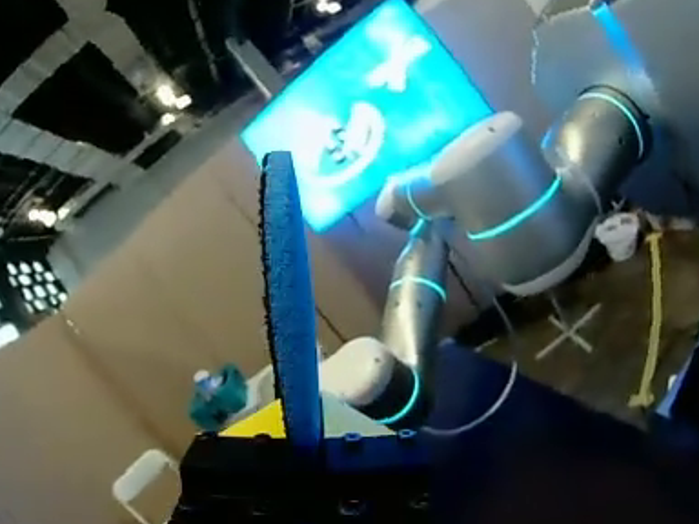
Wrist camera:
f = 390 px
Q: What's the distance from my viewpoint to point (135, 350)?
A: 2.38 m
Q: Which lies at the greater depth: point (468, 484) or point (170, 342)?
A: point (170, 342)
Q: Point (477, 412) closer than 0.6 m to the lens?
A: no
